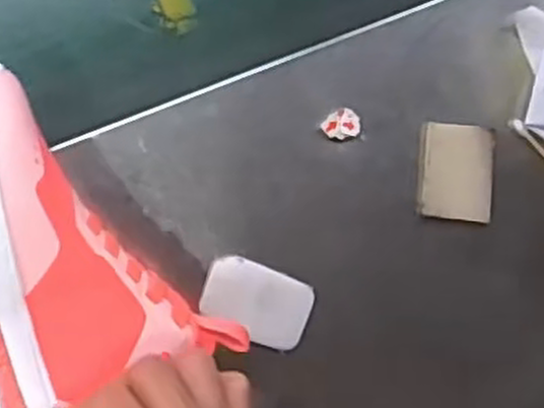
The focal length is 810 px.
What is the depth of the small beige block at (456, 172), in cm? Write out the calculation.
Edges: (455, 123), (455, 220)
True size ≈ 5.6 cm
Size in pixels = 220 - 123 = 97 px
Depth = focal length · true size / size in pixels = 810 · 5.6 / 97 = 46.8 cm
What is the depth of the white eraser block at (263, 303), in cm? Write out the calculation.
Edges: (205, 280), (307, 323)
True size ≈ 6.1 cm
Size in pixels = √((307 - 205)² + (323 - 280)²) = 111 px
Depth = focal length · true size / size in pixels = 810 · 6.1 / 111 = 44.5 cm
